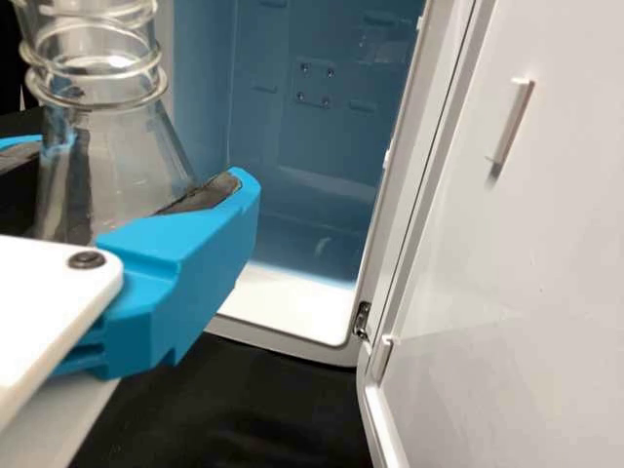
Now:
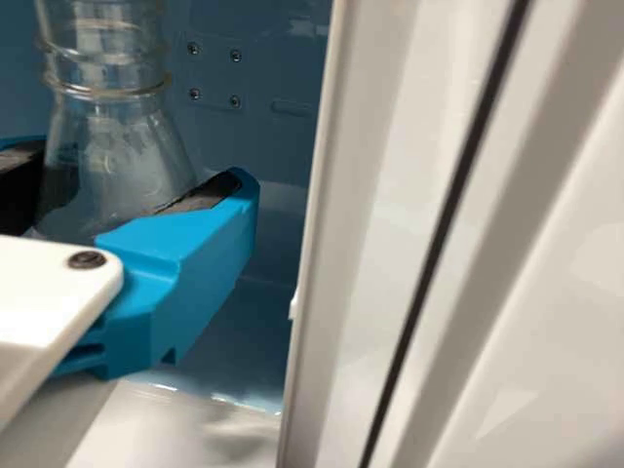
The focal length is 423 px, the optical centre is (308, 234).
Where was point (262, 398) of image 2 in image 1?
[335, 283]
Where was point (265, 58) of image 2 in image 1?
[349, 74]
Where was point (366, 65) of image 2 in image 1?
[427, 54]
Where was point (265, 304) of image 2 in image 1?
[331, 240]
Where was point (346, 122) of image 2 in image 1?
[418, 74]
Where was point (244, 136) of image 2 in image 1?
[328, 123]
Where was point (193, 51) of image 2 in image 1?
[304, 68]
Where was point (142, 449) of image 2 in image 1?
[266, 296]
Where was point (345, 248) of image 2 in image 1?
[413, 126]
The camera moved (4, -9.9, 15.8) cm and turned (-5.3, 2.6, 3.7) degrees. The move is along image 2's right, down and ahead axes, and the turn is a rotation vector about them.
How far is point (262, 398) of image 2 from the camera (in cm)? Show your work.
Match in image 1: (335, 283)
Lens distortion: small
Without the rotation = (335, 283) rotated by (5.3, -2.6, -3.7) degrees = (317, 242)
Disparity in y = 242 − 398 = -156 px
Pixels from centre = 242 − 234 = 8 px
Depth = (focal length × move down − pixels from centre × move ahead) / disparity = (423 × (-9.9) − 8 × 15.8) / (-156) = (-4187.7 − 126.4) / (-156) = -4314.1 / (-156) = 27.7 cm
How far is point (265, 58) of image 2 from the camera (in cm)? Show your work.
Match in image 1: (349, 74)
Lens distortion: small
Without the rotation = (349, 74) rotated by (5.3, -2.6, -3.7) degrees = (319, 26)
Disparity in x = 319 − 265 = 54 px
Pixels from centre = 319 − 308 = 11 px
Depth = (focal length × move right − pixels from centre × move ahead) / disparity = (423 × 4 − 11 × 15.8) / 54 = (1692 − 173.8) / 54 = 1518.2 / 54 = 28.1 cm
